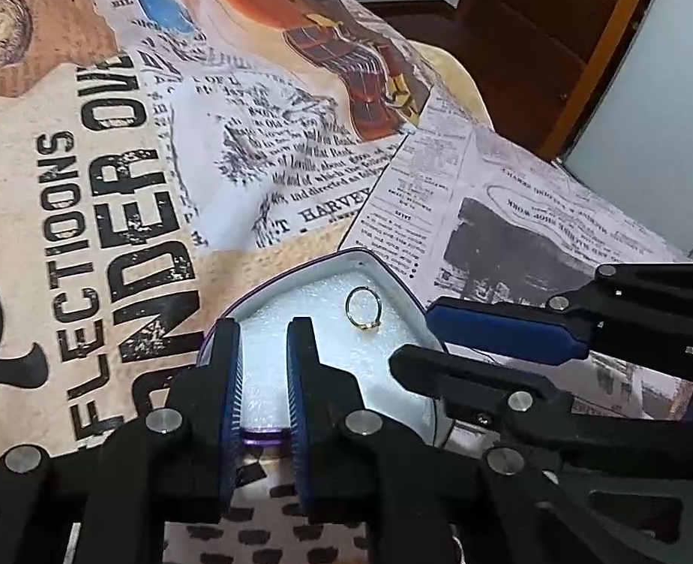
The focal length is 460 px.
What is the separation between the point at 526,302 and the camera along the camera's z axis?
24.5 cm

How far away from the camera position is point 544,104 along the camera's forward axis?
5.601ft

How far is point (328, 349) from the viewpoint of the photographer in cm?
18.7

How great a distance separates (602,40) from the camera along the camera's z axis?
93.4 centimetres

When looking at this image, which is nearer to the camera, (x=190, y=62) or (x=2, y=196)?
(x=2, y=196)

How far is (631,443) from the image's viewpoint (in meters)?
0.092

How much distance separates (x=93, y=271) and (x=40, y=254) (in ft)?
0.097

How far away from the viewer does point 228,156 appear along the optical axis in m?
0.246

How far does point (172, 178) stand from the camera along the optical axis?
23.2 cm

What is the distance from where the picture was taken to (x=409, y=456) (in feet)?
0.250

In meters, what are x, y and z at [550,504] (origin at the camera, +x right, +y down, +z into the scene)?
(0.034, 0.037, 0.064)

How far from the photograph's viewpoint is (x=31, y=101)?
219 mm

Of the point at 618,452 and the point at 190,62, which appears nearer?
the point at 618,452

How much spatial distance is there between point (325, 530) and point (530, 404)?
0.312 feet

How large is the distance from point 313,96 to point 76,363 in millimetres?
251

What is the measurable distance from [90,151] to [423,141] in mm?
232

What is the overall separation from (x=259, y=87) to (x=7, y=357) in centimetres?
24.4

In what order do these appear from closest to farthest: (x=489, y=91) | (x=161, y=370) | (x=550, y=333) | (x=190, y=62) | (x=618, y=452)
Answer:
(x=618, y=452), (x=550, y=333), (x=161, y=370), (x=190, y=62), (x=489, y=91)

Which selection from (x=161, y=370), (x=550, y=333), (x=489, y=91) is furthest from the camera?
(x=489, y=91)

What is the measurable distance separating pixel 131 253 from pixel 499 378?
17.1 centimetres

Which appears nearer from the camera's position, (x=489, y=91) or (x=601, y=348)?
(x=601, y=348)

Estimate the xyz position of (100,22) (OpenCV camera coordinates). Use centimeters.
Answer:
(-25.7, -27.4, 38.3)

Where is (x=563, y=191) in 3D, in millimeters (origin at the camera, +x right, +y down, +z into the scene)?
(166, -61, 316)
